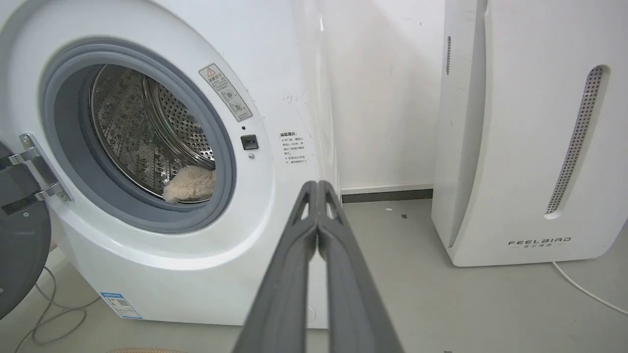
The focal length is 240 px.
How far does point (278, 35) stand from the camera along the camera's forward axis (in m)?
0.27

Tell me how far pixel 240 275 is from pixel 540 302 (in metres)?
0.69

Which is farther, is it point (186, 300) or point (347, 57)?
point (347, 57)

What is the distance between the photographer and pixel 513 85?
0.41m

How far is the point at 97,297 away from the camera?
74.8 centimetres

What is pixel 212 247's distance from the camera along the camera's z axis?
0.48 meters

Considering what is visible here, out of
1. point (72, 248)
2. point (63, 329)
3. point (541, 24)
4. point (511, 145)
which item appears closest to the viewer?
point (541, 24)

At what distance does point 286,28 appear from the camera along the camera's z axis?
0.27 meters

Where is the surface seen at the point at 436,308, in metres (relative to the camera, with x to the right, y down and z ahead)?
(0.299, 0.322, 0.575)

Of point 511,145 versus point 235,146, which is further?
point 511,145

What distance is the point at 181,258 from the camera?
0.50 m

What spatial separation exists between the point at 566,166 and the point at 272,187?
59.1 centimetres

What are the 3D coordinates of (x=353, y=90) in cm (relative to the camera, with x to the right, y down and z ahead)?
(13.0, -27.7, 78.0)

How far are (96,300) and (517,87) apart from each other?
1.24 metres

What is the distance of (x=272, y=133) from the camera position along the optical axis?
326 mm

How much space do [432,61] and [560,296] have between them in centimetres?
69.3

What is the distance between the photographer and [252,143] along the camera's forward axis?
358 millimetres
